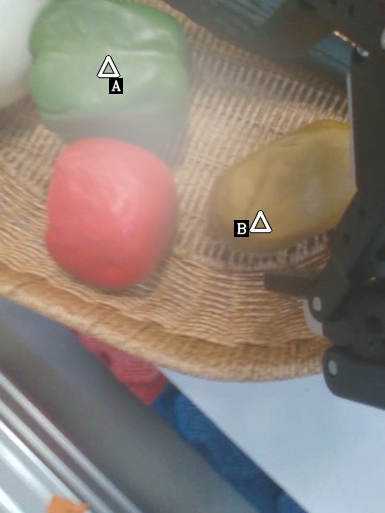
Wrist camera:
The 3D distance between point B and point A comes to 10 cm.
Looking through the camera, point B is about 22 cm away.
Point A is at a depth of 23 cm.
